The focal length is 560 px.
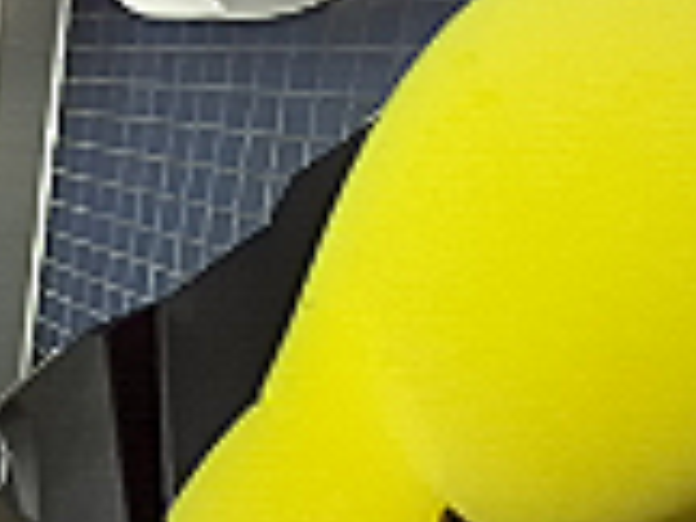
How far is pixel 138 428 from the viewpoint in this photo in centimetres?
44.2

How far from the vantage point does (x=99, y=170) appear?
921mm

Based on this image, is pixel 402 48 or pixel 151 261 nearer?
pixel 402 48

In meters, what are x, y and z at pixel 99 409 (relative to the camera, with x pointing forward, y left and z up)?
(0.441, 0.186, -0.112)

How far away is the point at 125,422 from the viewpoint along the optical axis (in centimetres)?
43.9

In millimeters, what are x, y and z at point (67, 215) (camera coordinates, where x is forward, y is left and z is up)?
(975, 461, 74)

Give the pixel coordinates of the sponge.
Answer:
[615,254]

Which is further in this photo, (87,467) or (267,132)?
(267,132)

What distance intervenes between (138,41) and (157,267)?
0.336 m

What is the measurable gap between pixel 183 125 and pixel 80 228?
290 millimetres

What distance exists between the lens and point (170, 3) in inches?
30.83

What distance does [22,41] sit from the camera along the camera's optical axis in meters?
0.952

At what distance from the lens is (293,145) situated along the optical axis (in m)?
0.683

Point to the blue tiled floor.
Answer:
(177, 157)

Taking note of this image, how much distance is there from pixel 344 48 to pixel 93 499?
0.500 meters

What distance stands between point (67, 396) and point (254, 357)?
0.176 meters

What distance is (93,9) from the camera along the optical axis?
0.934 meters

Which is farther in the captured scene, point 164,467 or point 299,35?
point 299,35

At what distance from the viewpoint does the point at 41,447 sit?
481 mm
